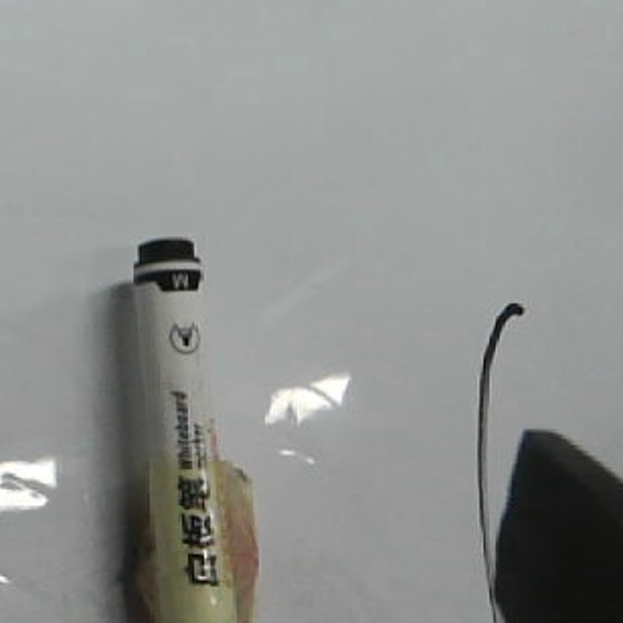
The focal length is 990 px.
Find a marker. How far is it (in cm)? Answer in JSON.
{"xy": [191, 545], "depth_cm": 20.2}
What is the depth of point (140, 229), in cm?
23.5
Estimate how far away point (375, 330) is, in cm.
25.9
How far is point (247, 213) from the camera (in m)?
0.249
